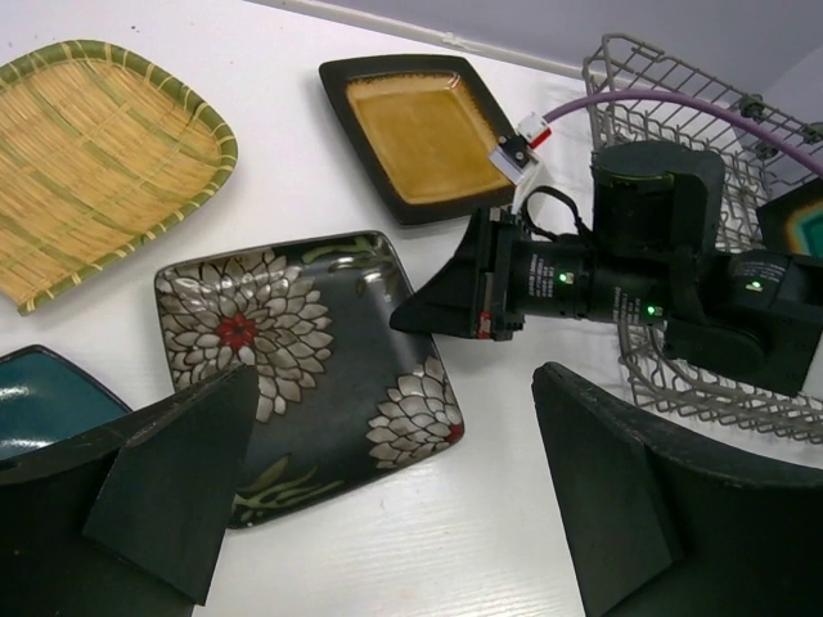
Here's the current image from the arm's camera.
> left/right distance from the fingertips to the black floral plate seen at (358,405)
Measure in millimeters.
37 millimeters left.
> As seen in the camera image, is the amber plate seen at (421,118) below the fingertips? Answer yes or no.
No.
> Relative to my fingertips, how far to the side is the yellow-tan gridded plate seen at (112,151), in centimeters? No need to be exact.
Roughly 23 centimeters left.
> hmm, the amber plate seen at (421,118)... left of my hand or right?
It's right for the amber plate seen at (421,118).
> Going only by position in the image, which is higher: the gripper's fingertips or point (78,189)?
Point (78,189) is higher in the image.
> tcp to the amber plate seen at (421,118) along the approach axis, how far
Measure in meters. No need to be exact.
That'd be 0.41 meters.
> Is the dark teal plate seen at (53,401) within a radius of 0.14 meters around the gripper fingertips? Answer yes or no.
no
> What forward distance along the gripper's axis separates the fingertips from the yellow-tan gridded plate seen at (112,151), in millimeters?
Close to 258 millimeters.
